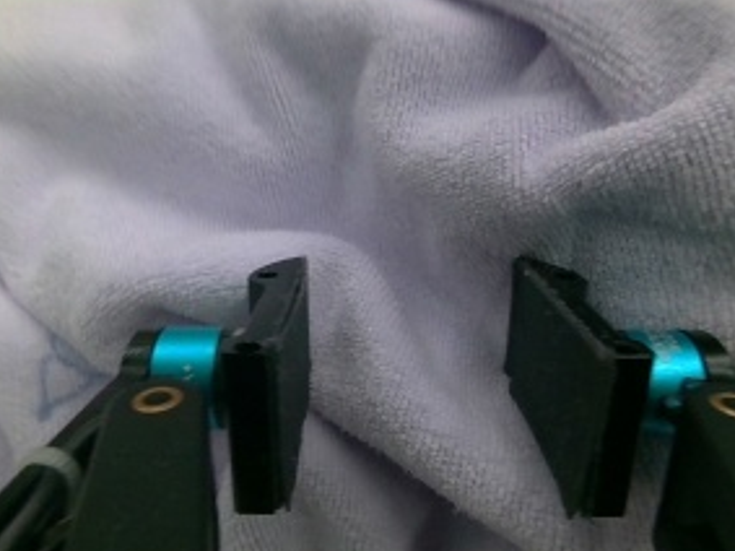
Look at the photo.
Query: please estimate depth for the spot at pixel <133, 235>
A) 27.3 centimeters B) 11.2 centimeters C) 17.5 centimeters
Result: B
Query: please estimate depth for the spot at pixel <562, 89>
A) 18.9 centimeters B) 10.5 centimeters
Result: B
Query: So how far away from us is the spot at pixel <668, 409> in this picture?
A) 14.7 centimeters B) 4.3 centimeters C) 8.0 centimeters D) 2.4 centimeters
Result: C
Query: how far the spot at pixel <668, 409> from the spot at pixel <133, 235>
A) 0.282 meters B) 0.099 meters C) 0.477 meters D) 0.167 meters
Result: B
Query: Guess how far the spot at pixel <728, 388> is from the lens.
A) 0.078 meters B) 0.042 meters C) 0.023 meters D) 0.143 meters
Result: A
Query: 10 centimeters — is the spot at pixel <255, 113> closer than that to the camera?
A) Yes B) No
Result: B
